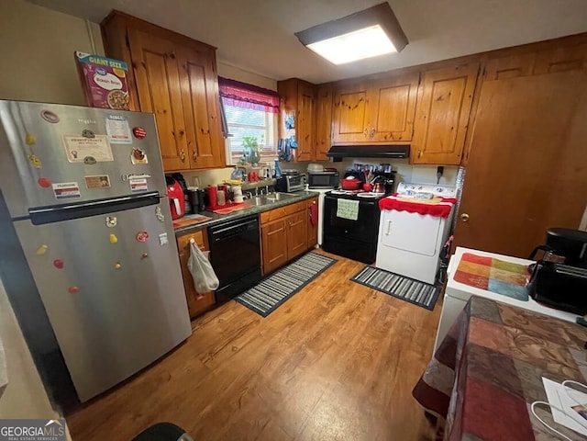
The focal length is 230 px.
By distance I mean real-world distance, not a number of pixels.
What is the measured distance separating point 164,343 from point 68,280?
77 cm

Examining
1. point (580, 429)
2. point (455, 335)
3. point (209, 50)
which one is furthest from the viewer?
point (209, 50)

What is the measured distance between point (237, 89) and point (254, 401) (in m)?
2.87

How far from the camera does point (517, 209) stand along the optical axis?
6.26 ft

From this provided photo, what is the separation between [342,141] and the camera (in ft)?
10.6

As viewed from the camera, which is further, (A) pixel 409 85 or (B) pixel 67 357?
(A) pixel 409 85

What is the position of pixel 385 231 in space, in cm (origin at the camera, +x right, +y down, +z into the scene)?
(109, 12, 276)

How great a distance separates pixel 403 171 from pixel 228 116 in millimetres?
2325

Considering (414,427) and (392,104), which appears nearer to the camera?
(414,427)

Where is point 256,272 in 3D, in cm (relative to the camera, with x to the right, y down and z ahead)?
(-40, 56, 252)

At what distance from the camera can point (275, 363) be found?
1.66 metres

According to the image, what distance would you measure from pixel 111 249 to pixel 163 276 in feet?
1.21

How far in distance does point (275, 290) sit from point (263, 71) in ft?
8.23

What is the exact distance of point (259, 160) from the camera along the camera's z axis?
282 cm

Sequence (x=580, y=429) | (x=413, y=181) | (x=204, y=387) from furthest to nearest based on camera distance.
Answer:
(x=413, y=181) → (x=204, y=387) → (x=580, y=429)

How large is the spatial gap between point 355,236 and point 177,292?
84.8 inches

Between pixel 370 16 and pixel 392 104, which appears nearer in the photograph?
pixel 370 16

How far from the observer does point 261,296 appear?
7.87 feet

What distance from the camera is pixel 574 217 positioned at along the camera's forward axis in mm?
1736

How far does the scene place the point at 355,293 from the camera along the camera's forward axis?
245 cm

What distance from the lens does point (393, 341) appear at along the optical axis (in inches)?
72.7

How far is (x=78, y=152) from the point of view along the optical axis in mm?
1148

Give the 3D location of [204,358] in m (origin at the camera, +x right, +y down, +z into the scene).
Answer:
(-0.66, 1.01, 1.71)
